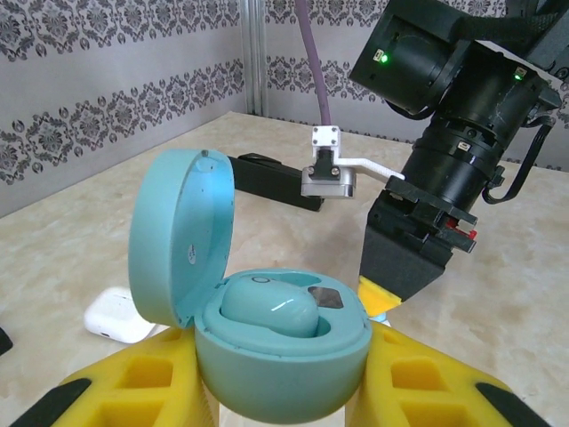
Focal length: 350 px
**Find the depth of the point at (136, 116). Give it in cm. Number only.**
56.7

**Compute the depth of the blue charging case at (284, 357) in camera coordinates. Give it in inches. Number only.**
2.4

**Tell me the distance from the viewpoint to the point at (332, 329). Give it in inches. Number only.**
2.8

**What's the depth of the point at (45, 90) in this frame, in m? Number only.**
0.441

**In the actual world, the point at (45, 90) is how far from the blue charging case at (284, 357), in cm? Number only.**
51.7

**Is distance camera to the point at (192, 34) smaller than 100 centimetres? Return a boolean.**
True

